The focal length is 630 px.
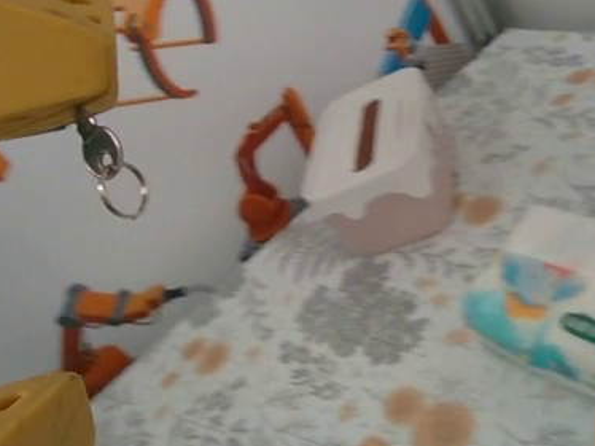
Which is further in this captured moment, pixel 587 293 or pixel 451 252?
pixel 451 252

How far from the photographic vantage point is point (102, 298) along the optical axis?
0.78 m

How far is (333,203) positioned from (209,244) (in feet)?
0.91

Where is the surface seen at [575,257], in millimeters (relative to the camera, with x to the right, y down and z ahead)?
(179, 22, 394)

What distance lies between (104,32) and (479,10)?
0.80m

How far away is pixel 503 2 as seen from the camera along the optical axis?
0.85m

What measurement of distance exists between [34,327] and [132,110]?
10.79 inches

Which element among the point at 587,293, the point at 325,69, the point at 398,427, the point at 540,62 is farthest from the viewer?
the point at 325,69

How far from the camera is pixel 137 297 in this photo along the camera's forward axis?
2.606 ft

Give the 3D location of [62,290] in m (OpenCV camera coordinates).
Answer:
(-0.271, 0.077, 0.754)

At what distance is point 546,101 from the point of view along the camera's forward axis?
2.116 ft

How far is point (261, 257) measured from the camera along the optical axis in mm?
743

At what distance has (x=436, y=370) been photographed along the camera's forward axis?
0.48 meters

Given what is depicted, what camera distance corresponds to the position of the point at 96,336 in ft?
2.58

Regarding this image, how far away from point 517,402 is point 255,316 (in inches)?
12.28

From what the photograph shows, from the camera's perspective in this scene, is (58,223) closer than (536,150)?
No

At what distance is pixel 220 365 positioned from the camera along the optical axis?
2.095ft
